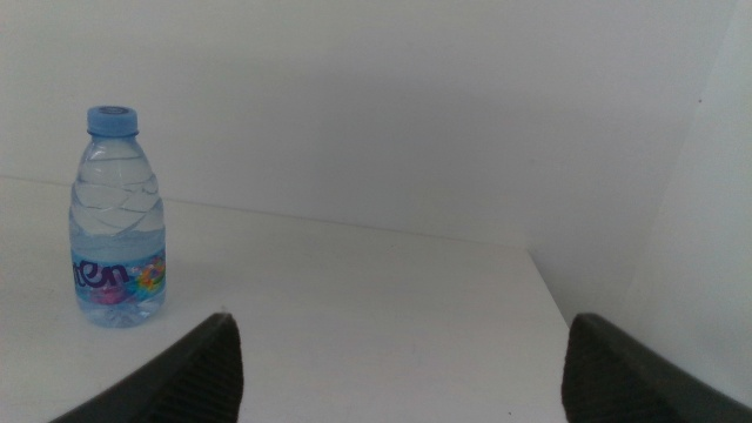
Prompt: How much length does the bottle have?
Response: 166 mm

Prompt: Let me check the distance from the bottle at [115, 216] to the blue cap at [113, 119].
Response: 68 mm

